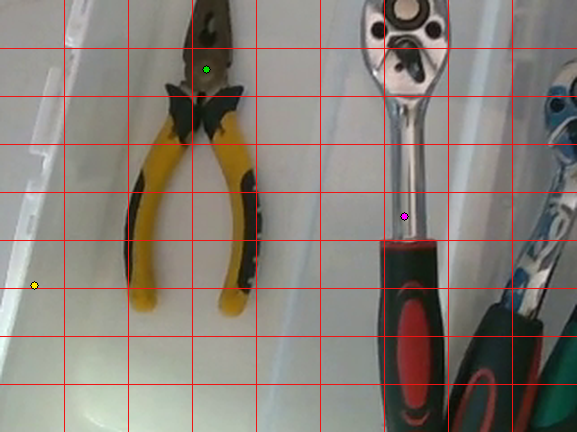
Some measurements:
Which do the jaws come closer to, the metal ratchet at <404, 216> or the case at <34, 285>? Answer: metal ratchet
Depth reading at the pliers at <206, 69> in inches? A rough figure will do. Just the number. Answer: 12
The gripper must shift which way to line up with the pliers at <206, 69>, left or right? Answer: left
